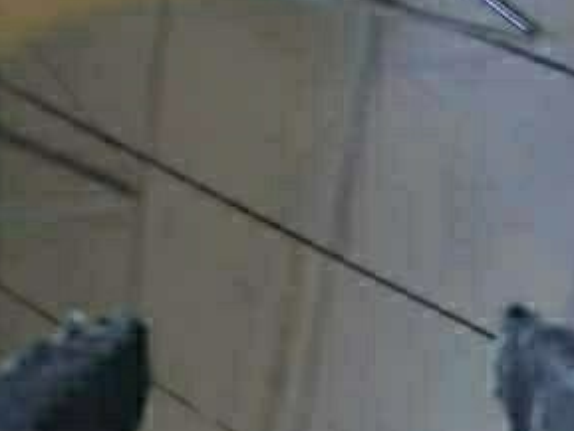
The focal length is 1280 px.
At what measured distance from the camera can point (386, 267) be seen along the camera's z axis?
4.663 feet

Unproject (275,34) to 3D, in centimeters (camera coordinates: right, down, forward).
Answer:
(-1.3, -20.4, 145.2)

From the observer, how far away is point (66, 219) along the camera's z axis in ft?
5.550

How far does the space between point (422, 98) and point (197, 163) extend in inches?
12.86

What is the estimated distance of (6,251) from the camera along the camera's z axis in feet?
5.885

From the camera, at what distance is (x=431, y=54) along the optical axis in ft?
4.399

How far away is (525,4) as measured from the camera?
50.02 inches

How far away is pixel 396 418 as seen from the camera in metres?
1.446

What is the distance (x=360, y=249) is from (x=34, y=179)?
0.512 meters

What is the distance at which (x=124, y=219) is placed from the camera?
64.63 inches

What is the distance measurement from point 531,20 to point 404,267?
30.8 centimetres

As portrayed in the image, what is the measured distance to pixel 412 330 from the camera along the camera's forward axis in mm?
1411

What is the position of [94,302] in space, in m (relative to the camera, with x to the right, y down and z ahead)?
(-0.255, 0.117, 1.711)

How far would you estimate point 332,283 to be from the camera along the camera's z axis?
1468 mm

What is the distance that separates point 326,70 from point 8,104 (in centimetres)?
50.8

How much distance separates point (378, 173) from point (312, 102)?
0.113 metres

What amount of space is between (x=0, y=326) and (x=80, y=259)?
214mm

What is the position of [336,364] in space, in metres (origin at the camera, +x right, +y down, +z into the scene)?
(0.058, 0.174, 1.486)
